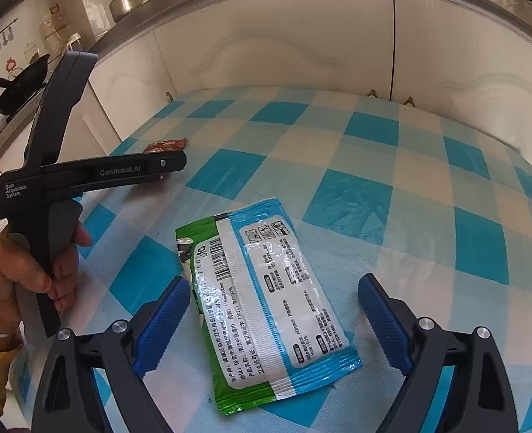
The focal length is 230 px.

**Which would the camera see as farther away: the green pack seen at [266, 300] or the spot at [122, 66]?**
Farther: the spot at [122, 66]

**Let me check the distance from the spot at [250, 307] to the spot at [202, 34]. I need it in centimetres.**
Somewhere around 39.1 centimeters.

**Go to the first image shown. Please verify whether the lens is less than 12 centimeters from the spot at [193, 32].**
No.

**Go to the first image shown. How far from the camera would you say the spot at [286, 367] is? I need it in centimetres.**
That's 8.8 centimeters.

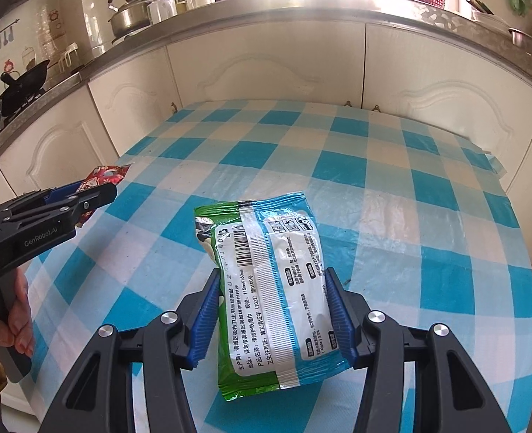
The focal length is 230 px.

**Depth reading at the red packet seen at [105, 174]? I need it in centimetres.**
It's about 17.6 centimeters away.

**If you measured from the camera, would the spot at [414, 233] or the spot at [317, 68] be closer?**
The spot at [414, 233], by the look of it.

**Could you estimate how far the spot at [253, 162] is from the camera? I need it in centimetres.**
Around 25.5 centimeters.

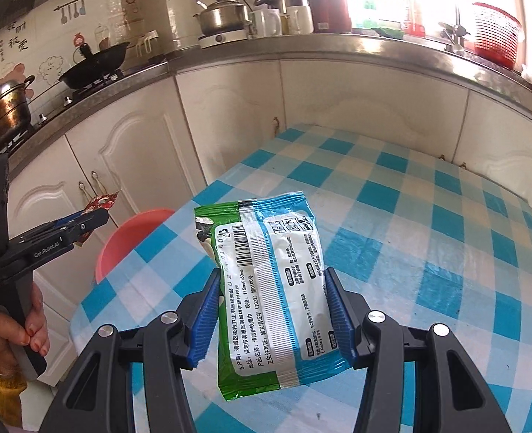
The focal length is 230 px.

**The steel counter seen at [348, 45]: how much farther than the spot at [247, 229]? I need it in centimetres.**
17.2 centimeters more distance.

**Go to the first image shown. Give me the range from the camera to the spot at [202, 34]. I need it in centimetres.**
27.3 centimeters or so.

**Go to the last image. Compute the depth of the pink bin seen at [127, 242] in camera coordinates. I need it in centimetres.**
Maybe 44.5 centimeters.

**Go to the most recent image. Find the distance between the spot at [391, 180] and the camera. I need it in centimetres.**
Roughly 31.5 centimeters from the viewpoint.

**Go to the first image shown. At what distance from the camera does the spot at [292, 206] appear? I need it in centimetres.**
15.9 centimeters or so.

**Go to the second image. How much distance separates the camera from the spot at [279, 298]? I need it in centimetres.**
10.6 centimeters or so.

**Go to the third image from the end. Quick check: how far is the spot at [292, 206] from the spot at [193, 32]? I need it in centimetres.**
Looks like 34.9 centimeters.

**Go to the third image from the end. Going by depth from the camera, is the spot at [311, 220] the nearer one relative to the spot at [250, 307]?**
No.

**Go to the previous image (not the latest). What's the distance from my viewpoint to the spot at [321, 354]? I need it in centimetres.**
Approximately 9.1 centimeters.

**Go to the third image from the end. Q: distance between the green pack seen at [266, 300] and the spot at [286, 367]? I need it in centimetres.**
About 3.6 centimeters.

